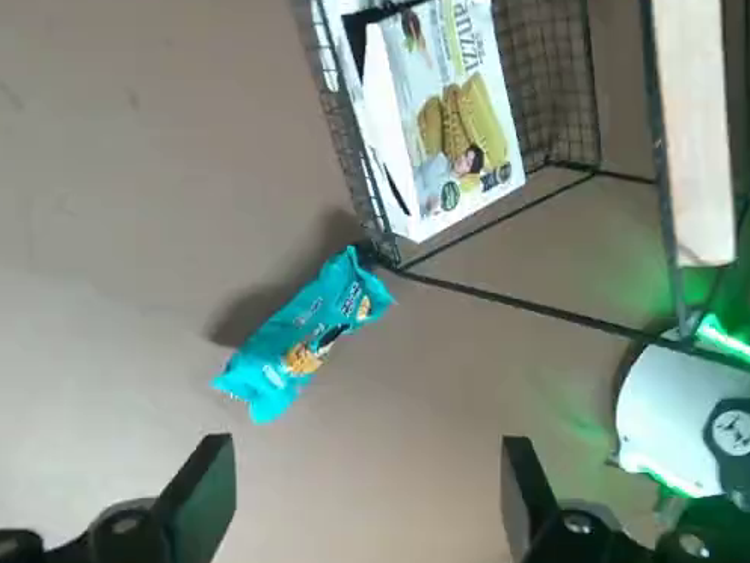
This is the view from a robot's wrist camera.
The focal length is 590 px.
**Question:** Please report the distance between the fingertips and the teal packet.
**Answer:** About 8.3 in straight-line.

